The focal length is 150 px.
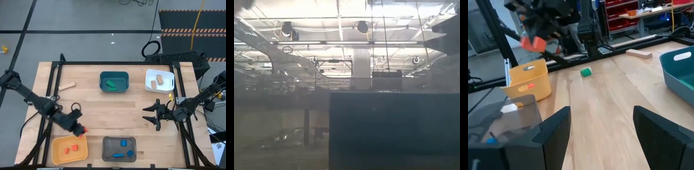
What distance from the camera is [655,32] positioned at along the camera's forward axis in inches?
117.92

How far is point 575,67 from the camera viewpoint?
0.666m

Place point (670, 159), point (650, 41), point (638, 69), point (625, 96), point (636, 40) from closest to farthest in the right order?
point (670, 159) → point (625, 96) → point (638, 69) → point (650, 41) → point (636, 40)

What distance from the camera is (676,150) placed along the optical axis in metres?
0.061

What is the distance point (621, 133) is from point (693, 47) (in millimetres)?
289

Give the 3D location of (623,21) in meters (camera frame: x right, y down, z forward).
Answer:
(1.059, -1.590, 3.769)

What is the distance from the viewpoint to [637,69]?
0.507 meters

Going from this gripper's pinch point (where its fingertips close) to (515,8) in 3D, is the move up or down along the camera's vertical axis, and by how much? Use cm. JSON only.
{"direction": "up", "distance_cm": 19.8}

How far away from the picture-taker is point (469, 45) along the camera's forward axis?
193.94 inches

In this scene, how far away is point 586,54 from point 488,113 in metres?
0.474

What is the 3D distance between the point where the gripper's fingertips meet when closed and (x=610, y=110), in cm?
25.4

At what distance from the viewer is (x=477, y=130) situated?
0.332 m

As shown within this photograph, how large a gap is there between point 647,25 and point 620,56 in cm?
262.6

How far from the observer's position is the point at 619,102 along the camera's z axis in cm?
37.4

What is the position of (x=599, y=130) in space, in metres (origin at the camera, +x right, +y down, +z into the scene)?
(0.038, 0.092, 0.307)

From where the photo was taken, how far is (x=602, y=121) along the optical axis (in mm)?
328

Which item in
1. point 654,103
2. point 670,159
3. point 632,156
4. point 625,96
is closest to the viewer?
point 670,159

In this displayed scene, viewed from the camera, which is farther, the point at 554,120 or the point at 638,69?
the point at 638,69

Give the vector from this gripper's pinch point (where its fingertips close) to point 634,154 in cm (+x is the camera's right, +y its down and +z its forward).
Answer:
(7.1, 9.3, 13.3)

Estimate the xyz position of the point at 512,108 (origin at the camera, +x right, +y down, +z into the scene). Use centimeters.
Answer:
(-15.9, 5.4, 35.9)

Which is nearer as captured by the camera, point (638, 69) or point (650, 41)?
point (638, 69)

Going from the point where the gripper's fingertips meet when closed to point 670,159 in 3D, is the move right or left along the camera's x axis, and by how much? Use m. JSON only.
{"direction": "right", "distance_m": 0.025}

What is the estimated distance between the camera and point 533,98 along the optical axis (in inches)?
13.33

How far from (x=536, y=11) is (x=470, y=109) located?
111.50 inches

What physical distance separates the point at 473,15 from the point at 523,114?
5771 mm

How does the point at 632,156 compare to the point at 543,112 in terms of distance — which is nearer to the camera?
the point at 632,156

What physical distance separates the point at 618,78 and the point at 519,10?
32.9 cm
